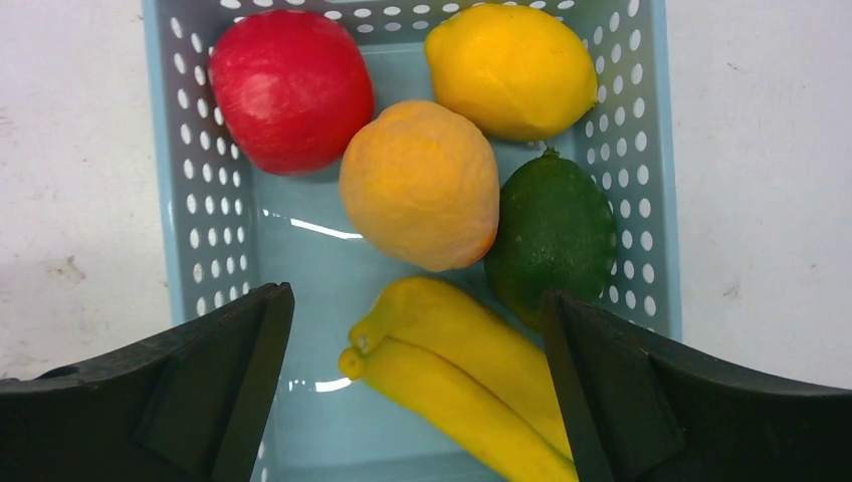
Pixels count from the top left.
From which side should air be blown at the light-blue perforated basket @ (258, 230) to move it away from the photo's middle, right or left?
=> right
Suppose the picture is rotated 360 degrees. Which side of the gripper would the red fruit @ (291, 85) then be on, right or left?
=> left
Which direction, left or right, in the camera's frame, would you tell someone to slide the gripper so it sits level with the red fruit @ (291, 85) side to side?
=> left
